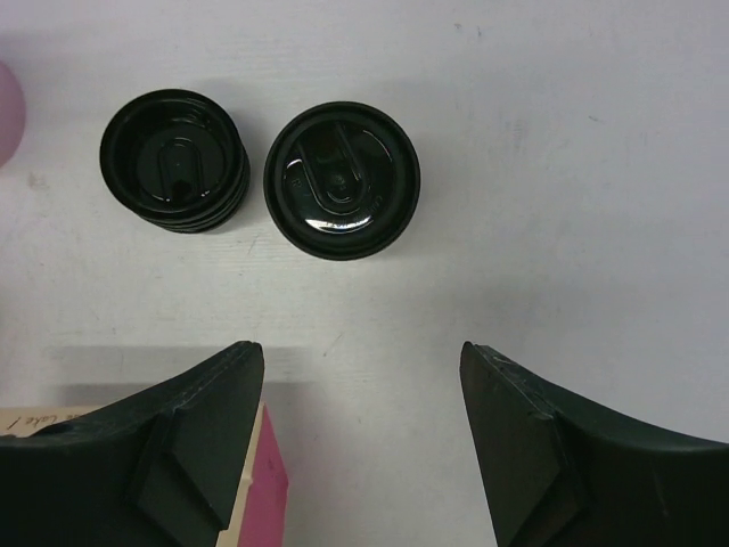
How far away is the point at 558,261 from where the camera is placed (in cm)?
33.7

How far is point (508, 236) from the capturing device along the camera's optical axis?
1.108 feet

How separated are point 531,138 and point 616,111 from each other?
65 millimetres

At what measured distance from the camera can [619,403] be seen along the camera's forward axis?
0.340 metres

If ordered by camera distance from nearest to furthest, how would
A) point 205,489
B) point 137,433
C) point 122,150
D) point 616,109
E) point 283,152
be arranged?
point 137,433, point 205,489, point 283,152, point 122,150, point 616,109

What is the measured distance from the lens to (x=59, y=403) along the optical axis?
0.371 meters

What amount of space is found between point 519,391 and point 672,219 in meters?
0.316

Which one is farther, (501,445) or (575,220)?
(575,220)

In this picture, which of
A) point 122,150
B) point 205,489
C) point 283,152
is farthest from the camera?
point 122,150

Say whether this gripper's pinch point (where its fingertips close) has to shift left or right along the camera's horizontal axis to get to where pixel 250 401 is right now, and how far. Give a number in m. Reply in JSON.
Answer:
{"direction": "left", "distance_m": 0.028}

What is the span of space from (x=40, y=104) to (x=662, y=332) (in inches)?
20.34

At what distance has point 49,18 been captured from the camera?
349mm

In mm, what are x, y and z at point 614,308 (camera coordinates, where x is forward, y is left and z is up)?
(336, -191, -27)

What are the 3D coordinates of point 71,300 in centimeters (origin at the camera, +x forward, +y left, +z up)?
(36.4, 23.9, -2.3)

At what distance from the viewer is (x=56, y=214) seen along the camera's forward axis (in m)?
0.360

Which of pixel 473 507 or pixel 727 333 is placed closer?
pixel 473 507

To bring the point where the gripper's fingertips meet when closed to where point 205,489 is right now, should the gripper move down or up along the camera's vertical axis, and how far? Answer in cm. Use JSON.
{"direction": "down", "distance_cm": 2.6}

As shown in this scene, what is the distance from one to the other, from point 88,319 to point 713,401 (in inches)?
19.50

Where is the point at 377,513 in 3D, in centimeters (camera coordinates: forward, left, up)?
(35.9, -1.2, -19.4)

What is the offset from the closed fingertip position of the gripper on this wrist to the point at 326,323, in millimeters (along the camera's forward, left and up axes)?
(202, 25, -21)

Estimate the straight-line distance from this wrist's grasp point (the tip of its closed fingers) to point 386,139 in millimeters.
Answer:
132

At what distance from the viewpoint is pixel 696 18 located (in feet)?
1.049

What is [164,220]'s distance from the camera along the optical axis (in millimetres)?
290

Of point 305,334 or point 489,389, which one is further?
point 305,334

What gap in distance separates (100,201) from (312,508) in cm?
30.2

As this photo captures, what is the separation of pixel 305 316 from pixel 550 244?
0.639ft

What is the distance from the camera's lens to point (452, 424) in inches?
4.31
